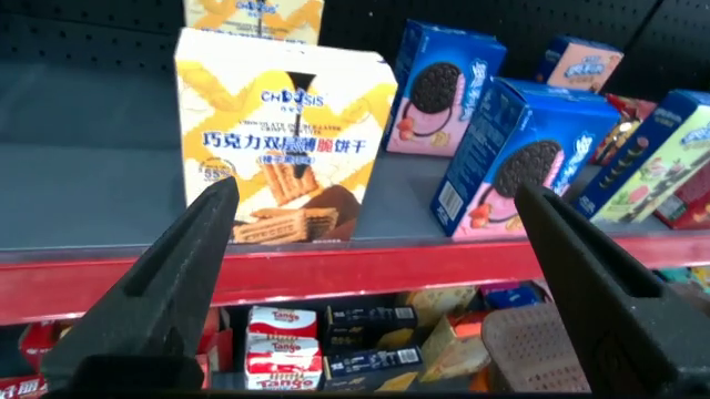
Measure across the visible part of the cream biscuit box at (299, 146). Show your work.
Physical size ≈ 11.6 cm
Edge pixels: (181, 131), (375, 156)
Size in the image = √((375 − 181)² + (156 − 131)²) = 196 px
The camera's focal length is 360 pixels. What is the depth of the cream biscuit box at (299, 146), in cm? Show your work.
Depth = focal length × physical size / size in the image = 360 × 11.6 / 196 = 21.3 cm
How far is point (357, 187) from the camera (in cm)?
25.4
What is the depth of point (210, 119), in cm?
19.4
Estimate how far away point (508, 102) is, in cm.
26.3
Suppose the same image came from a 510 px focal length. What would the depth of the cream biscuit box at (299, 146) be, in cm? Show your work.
Depth = focal length × physical size / size in the image = 510 × 11.6 / 196 = 30.2 cm
